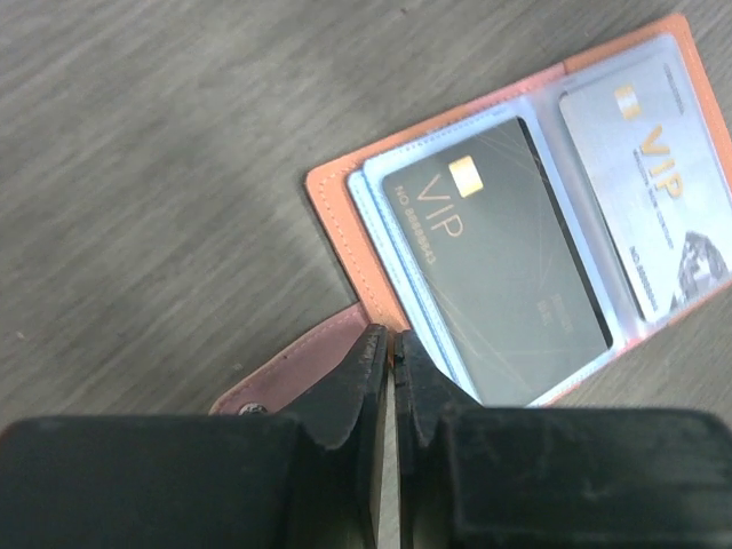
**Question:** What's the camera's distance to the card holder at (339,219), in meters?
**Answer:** 0.149 meters

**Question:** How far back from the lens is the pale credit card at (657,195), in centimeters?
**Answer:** 16.9 centimeters

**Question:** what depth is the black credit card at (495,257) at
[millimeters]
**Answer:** 155 millimeters

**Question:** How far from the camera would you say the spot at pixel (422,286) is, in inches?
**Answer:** 5.9 inches

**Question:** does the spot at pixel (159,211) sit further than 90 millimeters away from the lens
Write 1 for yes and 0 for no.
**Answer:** 1

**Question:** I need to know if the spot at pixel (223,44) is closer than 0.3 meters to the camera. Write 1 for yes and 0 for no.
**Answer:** 1

